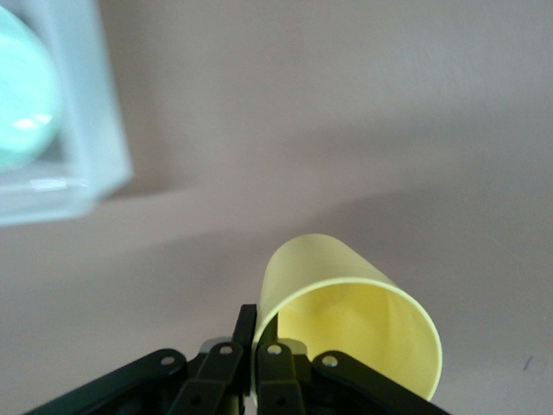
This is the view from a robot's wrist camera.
Seen from the camera, which is farther off, the small yellow plastic cup located at (351, 325) or the spot at (383, 151)? -> spot at (383, 151)
Estimate how far from the lens the spot at (82, 71) is. Give it in cm. Number only. -> 24.5
How far is the small yellow plastic cup located at (351, 325) located from the spot at (82, 71) (cm)? Number only. -> 25.9
What's the camera depth reading for the spot at (109, 299) (cm)? Number only. -> 32.2
am i right that the spot at (115, 123) is further from camera than the spot at (227, 357)
Answer yes or no. -> yes
How far away does the spot at (390, 149) sit from the point where this was shot (cm)? Number only. -> 31.2
